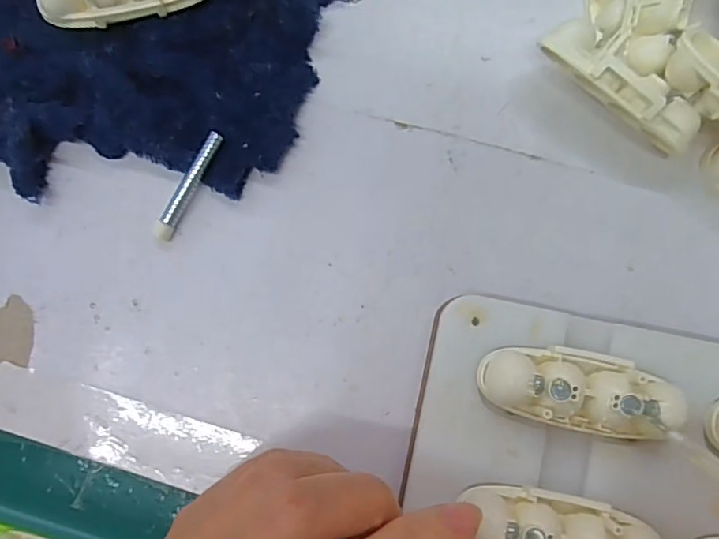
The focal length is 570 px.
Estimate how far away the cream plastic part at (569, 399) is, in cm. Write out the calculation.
Endpoints: (477, 367), (688, 415)
Real span ≈ 6.8 cm
Span in pixels = √((688 - 477)² + (415 - 367)²) = 216 px
Depth = focal length × real span / span in pixels = 570 × 6.8 / 216 = 17.9 cm
